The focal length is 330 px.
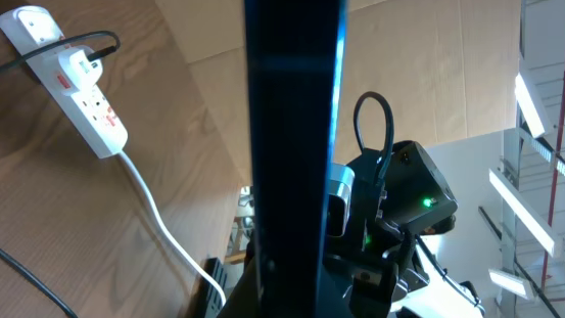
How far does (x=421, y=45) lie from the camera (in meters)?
0.772

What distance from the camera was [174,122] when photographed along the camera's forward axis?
0.727 metres

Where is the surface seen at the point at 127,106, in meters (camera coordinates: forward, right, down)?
(0.580, -0.270, -0.091)

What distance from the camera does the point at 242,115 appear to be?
0.941 metres

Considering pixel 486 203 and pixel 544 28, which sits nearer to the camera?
pixel 544 28

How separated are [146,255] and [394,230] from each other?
1.367ft

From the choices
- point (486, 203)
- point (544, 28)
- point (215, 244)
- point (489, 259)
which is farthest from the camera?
point (489, 259)

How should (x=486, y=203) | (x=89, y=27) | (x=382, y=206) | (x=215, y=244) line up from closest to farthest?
(x=382, y=206) → (x=89, y=27) → (x=215, y=244) → (x=486, y=203)

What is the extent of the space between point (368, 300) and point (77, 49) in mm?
436

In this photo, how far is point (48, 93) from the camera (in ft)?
1.404

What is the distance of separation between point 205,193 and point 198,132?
0.519 feet

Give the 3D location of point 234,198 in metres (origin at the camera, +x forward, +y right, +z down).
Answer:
(0.956, -0.137, 0.114)

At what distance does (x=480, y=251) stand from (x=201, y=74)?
189.70 inches

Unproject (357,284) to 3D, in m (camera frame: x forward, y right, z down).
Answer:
(0.223, 0.050, 0.085)

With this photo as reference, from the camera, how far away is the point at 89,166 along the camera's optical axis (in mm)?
465

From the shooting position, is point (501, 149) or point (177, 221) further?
point (501, 149)

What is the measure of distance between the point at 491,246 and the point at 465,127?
4405mm

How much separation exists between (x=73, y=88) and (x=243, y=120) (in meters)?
0.560

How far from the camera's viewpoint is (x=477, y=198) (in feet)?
13.386

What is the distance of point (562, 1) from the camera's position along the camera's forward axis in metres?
2.550

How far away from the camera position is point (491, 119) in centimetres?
84.5

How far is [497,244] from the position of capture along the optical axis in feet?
14.298

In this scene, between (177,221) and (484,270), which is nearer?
(177,221)
